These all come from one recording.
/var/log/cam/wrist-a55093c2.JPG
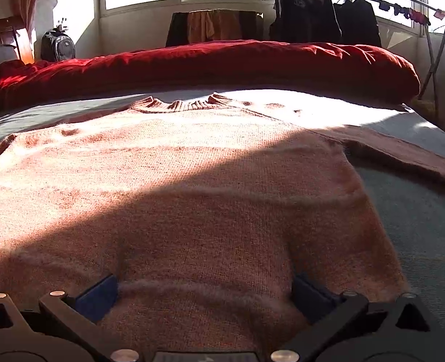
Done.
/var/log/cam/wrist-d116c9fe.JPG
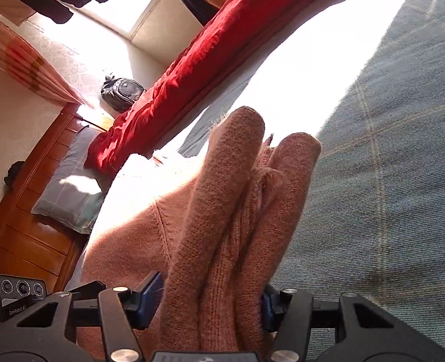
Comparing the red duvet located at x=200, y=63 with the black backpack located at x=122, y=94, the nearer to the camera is the red duvet.
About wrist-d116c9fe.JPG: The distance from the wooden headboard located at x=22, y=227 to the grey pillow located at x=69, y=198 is 32.5 cm.
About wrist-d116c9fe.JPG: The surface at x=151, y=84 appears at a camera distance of 238.8 cm.
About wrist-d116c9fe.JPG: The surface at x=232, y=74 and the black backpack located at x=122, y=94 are 148.2 cm apart.
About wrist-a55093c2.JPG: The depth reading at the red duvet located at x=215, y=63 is 75.7 cm.
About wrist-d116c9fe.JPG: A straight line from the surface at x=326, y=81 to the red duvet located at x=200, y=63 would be 53.6 cm long.
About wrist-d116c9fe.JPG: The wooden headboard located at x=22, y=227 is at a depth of 113.7 cm.
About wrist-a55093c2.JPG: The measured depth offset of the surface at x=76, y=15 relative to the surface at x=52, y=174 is 158.4 cm.
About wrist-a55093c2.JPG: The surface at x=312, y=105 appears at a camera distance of 53.0 cm.
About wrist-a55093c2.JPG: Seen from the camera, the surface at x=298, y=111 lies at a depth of 43.4 cm.
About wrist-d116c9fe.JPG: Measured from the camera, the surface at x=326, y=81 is 33.6 cm away.
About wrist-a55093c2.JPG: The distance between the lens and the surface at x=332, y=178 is 22.4 cm.
